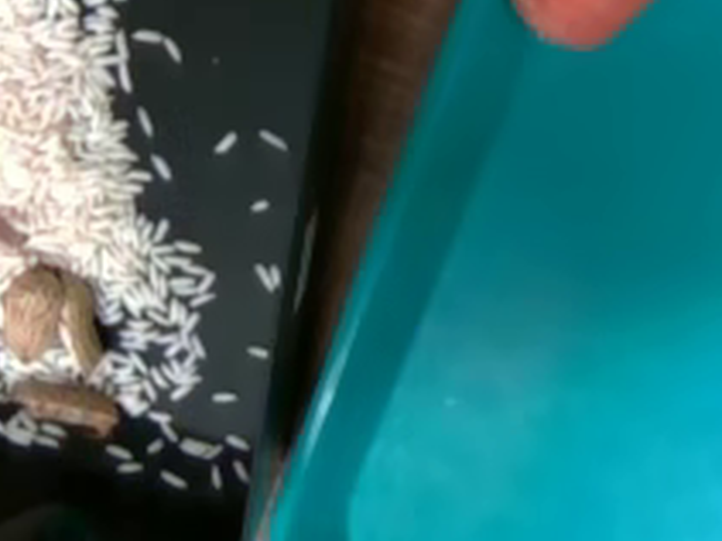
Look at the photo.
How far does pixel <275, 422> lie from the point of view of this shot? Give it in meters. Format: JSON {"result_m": 0.273}
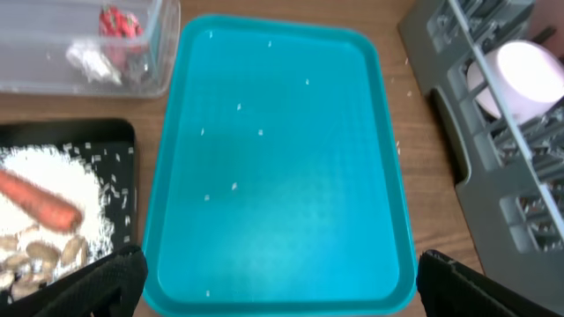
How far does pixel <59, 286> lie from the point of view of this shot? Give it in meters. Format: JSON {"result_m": 0.064}
